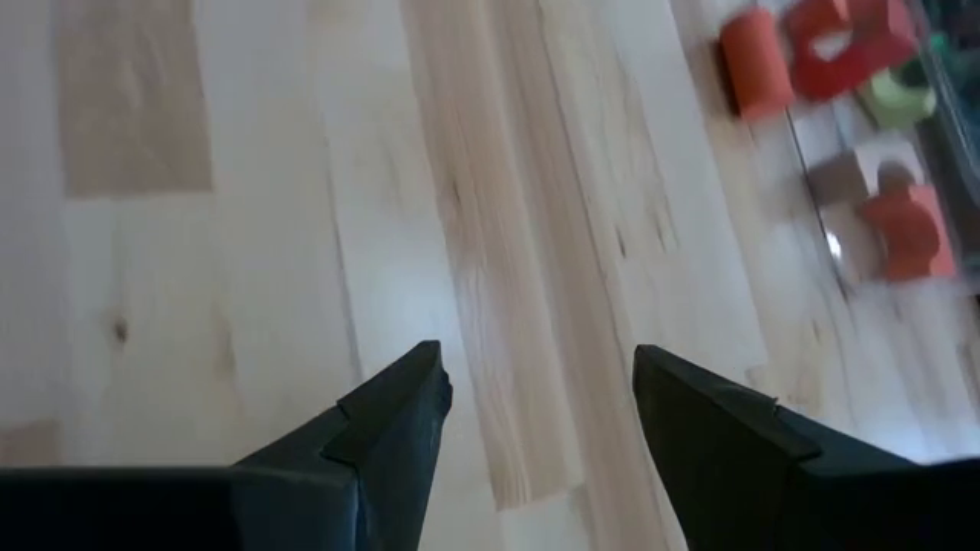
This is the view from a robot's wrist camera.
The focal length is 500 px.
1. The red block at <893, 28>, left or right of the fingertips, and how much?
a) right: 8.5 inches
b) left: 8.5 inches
a
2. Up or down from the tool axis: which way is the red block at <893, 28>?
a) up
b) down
a
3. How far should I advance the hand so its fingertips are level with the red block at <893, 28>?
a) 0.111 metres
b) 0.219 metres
b
